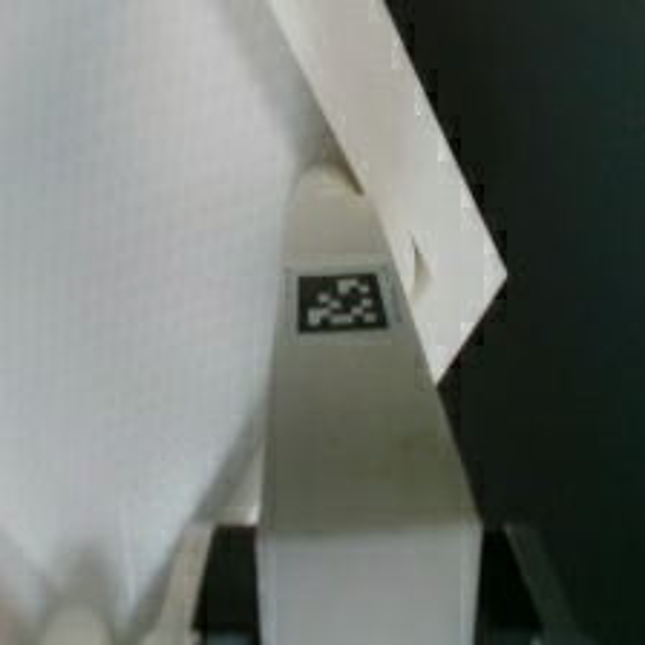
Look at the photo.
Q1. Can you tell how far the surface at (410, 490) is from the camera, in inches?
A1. Roughly 2.7 inches from the viewpoint.

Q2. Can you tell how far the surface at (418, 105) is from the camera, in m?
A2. That's 0.152 meters.

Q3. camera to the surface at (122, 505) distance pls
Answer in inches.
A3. Close to 8.0 inches.

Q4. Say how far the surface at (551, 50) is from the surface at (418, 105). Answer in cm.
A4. Roughly 6.5 centimeters in a straight line.

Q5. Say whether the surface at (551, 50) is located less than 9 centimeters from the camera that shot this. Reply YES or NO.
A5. NO

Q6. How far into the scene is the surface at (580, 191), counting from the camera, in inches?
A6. About 7.5 inches from the camera.

